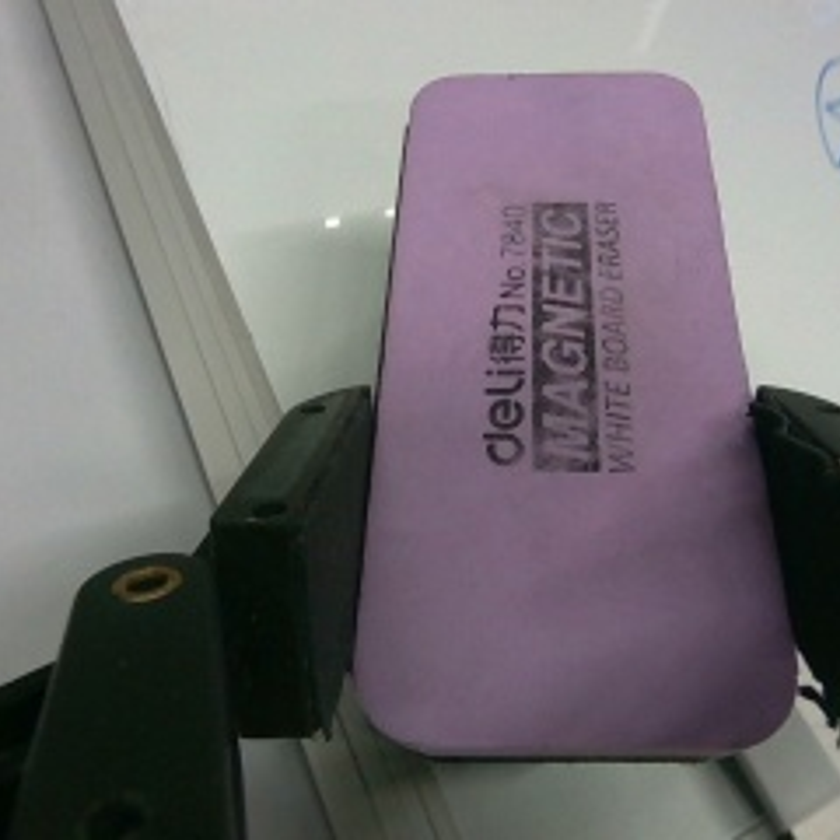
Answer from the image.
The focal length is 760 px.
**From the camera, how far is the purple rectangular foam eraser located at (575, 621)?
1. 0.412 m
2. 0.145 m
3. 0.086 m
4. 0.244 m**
3

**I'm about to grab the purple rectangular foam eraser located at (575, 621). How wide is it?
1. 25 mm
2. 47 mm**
2

